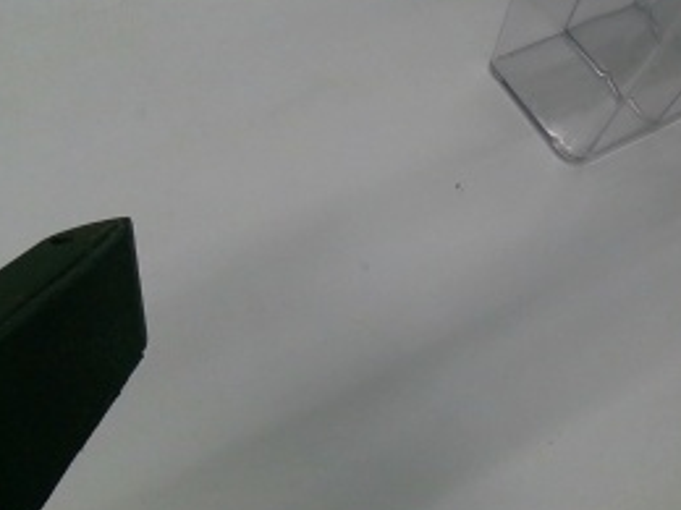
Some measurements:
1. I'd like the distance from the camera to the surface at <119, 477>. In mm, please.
Approximately 164 mm
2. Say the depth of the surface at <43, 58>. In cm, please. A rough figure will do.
Approximately 23 cm
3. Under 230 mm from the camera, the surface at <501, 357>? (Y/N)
Y
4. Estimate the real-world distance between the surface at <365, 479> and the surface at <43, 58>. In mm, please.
Approximately 201 mm
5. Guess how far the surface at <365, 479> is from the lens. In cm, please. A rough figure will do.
Approximately 16 cm
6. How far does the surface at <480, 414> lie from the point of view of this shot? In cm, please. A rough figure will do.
Approximately 17 cm
